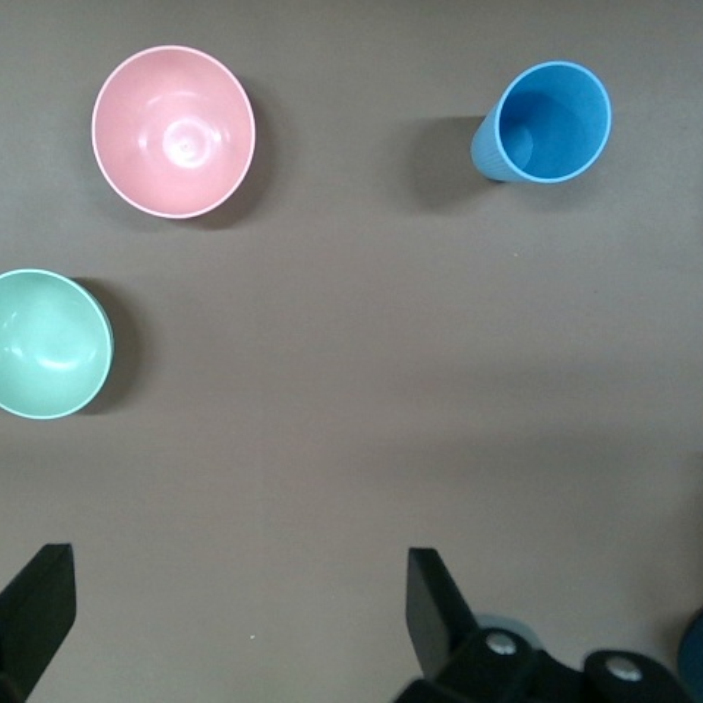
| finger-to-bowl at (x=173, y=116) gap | 43.9 centimeters. |
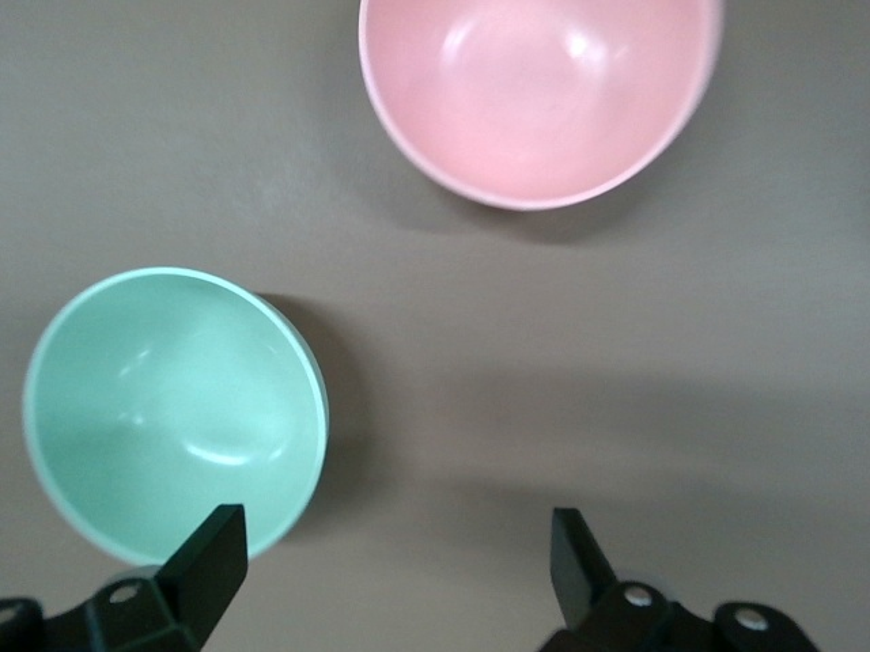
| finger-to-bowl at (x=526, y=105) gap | 19.1 centimeters. |
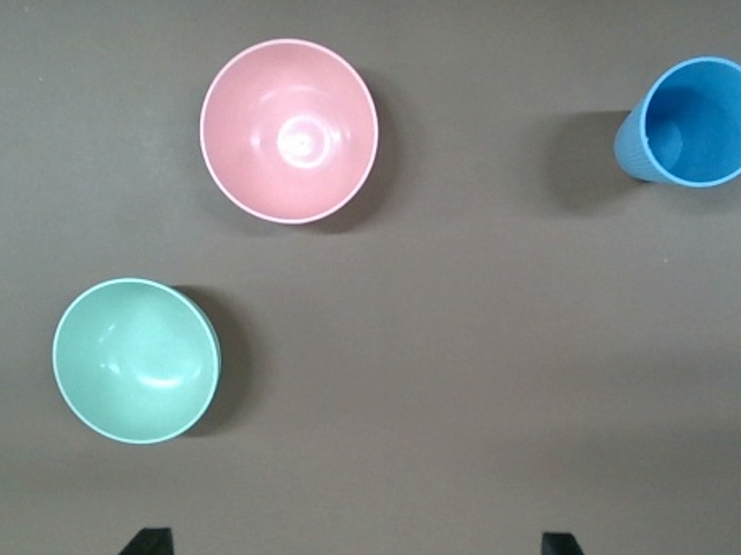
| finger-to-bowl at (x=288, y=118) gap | 41.8 centimeters. |
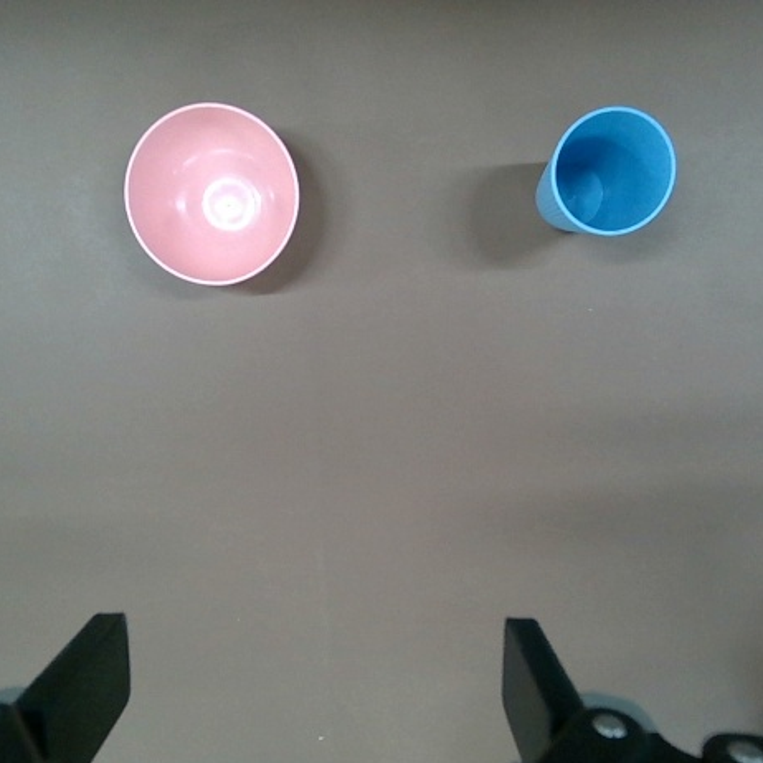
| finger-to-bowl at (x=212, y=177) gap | 45.0 centimeters. |
